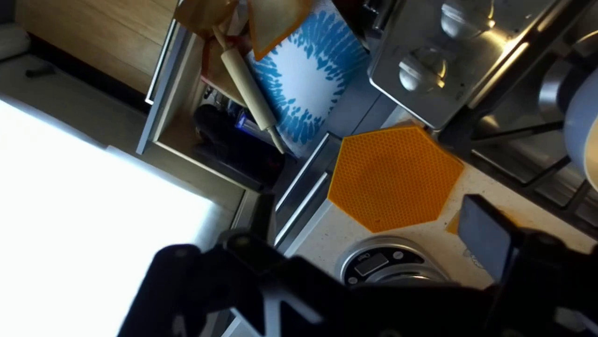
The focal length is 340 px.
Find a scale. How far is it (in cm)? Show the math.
Pixel: (373, 263)
Opposite edges: (338, 261), (432, 259)
Size in the image = √((432 − 338)² + (261 − 259)²) = 94 px
Actual size ≈ 14.5 cm
Distance = focal length × actual size / size in the image = 340 × 14.5 / 94 = 52.4 cm
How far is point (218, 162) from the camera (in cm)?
115.7
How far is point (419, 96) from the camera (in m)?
0.40
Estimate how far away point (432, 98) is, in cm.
39.6
